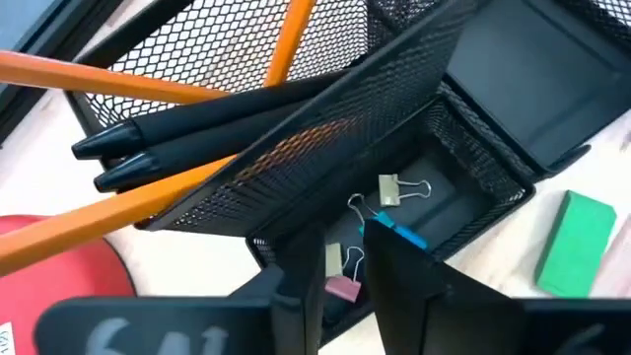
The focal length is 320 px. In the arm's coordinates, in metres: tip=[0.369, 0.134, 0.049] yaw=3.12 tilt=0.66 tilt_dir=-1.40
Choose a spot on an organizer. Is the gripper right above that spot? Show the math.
Organizer: at (463, 138)
Where the gripper would land: (353, 249)
Error right in the image ~ 0.049 m
Error up in the image ~ 0.042 m
Image right, in the arm's axes = (cos(yaw), sin(yaw)) = (cos(3.12), sin(3.12)) = (-1.000, 0.022)
Image up, in the arm's axes = (-sin(yaw), cos(yaw)) = (-0.022, -1.000)
Move = error right * image right + error up * image up = 0.049 * (-1.000, 0.022) + 0.042 * (-0.022, -1.000) = (-0.050, -0.041) m
Target = tip + move = (0.369, 0.134) + (-0.050, -0.041) = (0.319, 0.093) m
Length of the move = sqrt((-0.050)**2 + (-0.041)**2) = 0.065 m
Lined up (within 0.02 m)? 0.065 >= 0.02, so no
